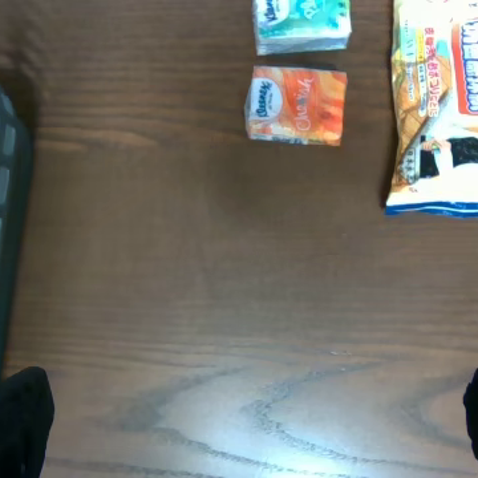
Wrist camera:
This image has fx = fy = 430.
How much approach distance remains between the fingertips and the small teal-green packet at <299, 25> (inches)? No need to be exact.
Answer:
Still 12 inches.
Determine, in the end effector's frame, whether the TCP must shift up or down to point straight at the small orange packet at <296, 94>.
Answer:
Move the gripper up.
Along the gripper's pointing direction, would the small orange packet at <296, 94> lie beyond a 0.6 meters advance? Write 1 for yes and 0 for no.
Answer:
0
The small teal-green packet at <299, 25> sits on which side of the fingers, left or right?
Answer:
Right, judging by the image.
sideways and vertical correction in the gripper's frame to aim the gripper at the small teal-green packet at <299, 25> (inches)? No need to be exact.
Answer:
Go 1 inch right and 3 inches up.
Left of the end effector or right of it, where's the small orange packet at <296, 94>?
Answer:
The small orange packet at <296, 94>? right.
